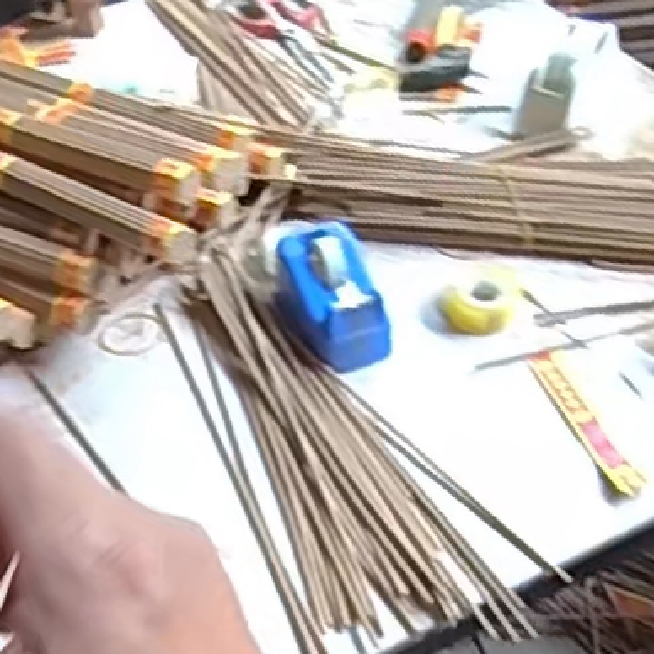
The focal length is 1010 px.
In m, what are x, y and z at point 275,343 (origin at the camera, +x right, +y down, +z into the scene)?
(-0.035, 0.012, 0.674)

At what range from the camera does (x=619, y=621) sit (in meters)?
0.991

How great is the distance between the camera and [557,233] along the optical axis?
74.5cm

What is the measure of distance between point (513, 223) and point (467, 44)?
27.8cm

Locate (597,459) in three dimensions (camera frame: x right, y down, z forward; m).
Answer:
(0.161, 0.080, 0.605)

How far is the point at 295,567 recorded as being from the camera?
557 mm

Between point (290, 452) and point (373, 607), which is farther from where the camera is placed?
point (290, 452)

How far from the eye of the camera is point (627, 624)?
98.8cm

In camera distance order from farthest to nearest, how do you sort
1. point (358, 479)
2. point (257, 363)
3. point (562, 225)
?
point (562, 225) > point (257, 363) > point (358, 479)

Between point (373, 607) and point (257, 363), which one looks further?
point (257, 363)

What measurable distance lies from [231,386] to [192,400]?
0.027 m

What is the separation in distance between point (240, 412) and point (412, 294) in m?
0.161

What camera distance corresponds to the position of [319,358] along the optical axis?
0.669 meters

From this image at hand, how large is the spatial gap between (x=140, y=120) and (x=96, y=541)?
607mm

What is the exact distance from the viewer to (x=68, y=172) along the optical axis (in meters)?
0.726

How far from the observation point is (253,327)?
2.247ft

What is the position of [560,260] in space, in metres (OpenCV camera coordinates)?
(0.168, -0.046, 0.745)

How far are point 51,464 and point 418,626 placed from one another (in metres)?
0.343

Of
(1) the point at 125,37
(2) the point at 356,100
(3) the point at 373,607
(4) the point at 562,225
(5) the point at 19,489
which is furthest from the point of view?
(1) the point at 125,37

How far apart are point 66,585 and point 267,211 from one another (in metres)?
0.584

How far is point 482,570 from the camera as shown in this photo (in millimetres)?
555

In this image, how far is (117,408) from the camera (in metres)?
0.655

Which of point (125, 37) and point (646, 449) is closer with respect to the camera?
point (646, 449)
